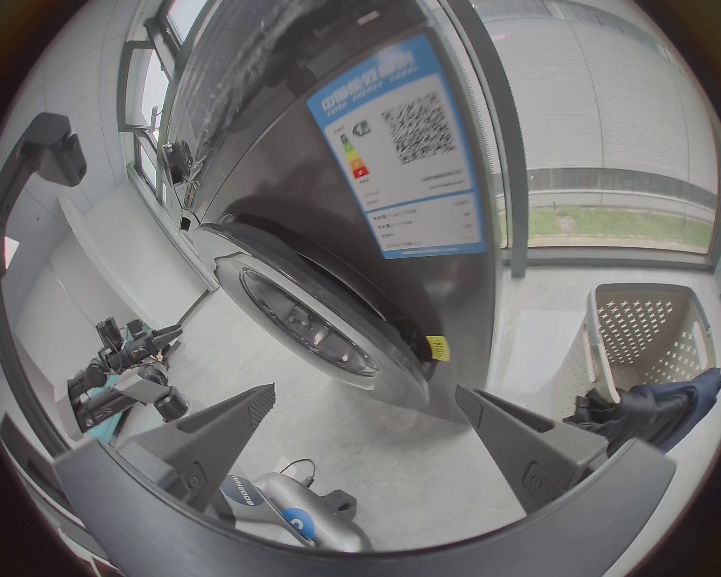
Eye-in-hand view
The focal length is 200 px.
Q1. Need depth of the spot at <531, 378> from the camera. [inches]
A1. Close to 17.5 in.

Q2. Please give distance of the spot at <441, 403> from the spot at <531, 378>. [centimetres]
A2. It comes to 36.8 cm.

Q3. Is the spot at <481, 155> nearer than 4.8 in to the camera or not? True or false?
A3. True.

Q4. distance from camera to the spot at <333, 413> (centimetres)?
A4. It's roughly 66.7 cm from the lens.

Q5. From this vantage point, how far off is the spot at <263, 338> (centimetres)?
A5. The depth is 125.5 cm.

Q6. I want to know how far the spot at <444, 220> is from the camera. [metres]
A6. About 0.095 m from the camera.

